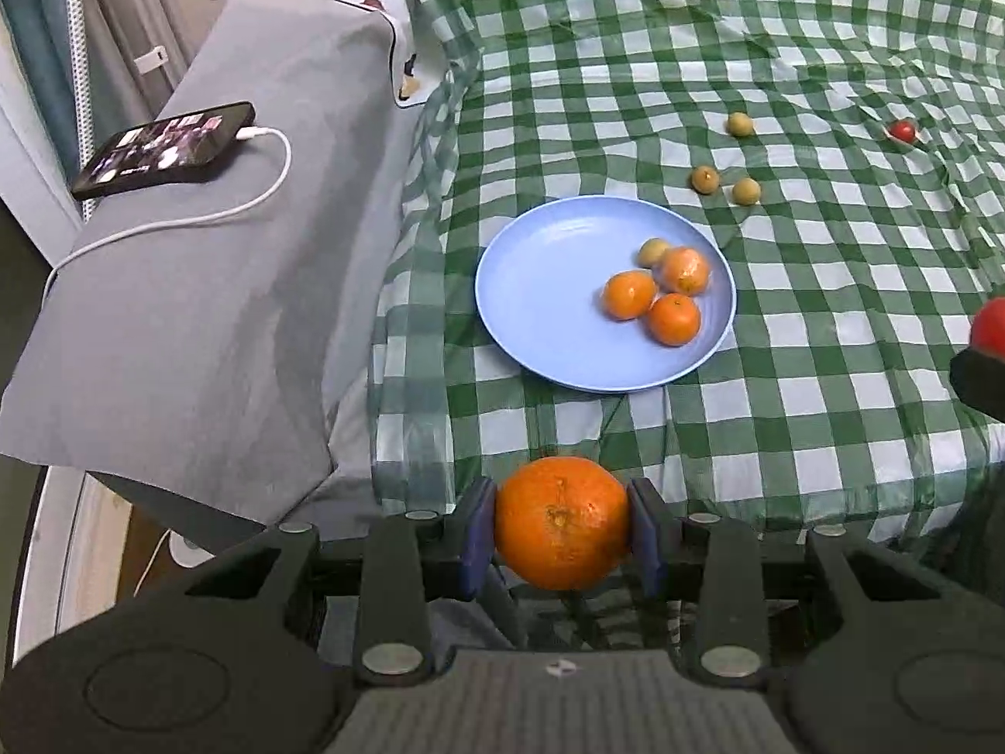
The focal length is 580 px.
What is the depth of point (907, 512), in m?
0.36
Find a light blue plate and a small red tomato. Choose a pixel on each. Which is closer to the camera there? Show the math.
Light blue plate: at (550, 268), depth ≈ 46.4 cm
Small red tomato: at (903, 130), depth ≈ 56.3 cm
Comparison: 46.4 < 56.3
Closer: light blue plate
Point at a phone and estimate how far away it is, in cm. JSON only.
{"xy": [164, 148], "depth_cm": 32.3}
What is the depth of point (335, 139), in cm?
42.8
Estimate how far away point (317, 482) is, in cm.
33.4
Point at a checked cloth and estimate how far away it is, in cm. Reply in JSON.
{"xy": [852, 268], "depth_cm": 46.6}
